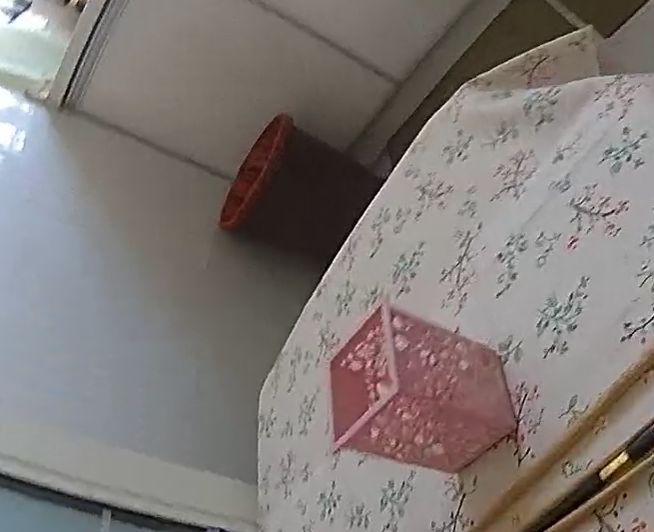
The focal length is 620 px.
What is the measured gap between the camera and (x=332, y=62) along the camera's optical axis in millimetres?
1282

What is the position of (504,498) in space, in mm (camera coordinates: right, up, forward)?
(108, -146, 355)

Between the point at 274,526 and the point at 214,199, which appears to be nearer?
the point at 274,526

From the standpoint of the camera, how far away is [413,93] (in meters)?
1.345

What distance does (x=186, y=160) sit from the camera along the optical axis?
4.630 ft

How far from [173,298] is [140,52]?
0.544 m

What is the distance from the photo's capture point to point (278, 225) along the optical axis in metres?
1.196

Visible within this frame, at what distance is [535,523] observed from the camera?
12.66 inches

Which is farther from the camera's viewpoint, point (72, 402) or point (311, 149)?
point (311, 149)

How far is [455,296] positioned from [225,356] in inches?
25.46

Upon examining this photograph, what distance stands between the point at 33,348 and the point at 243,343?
0.396m

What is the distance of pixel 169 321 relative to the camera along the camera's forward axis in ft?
3.443

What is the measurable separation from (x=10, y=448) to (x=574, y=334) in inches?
23.25

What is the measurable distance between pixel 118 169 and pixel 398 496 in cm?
102.6

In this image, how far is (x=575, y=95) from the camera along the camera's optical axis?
0.467m

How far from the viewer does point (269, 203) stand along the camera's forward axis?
115.5 cm

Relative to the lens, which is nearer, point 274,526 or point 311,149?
point 274,526

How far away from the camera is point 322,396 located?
0.643m

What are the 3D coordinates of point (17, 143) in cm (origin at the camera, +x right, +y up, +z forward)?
(-64.4, 26.3, 113.0)

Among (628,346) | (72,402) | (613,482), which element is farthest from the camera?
(72,402)

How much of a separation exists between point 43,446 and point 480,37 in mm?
1133

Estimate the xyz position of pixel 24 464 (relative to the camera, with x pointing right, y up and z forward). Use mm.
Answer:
(-348, -195, 600)

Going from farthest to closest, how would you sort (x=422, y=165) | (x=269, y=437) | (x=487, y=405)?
1. (x=269, y=437)
2. (x=422, y=165)
3. (x=487, y=405)
